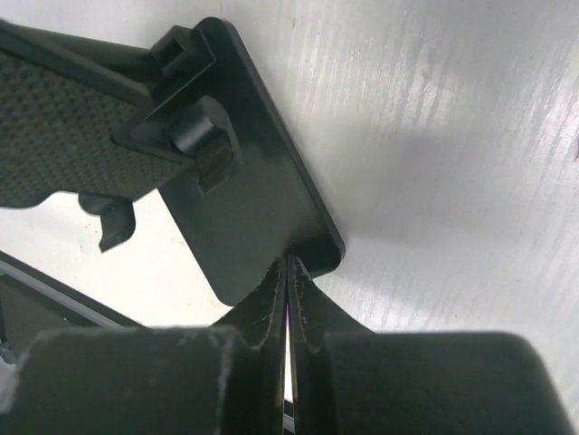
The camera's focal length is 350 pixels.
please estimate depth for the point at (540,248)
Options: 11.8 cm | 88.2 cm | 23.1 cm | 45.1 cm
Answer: 11.8 cm
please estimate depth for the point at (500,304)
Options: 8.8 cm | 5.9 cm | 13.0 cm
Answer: 13.0 cm
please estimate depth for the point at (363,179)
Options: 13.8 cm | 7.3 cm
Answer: 13.8 cm
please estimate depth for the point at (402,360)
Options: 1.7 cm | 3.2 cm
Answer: 3.2 cm
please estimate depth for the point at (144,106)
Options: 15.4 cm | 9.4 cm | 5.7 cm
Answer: 9.4 cm
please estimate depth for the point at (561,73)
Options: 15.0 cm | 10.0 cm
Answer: 10.0 cm
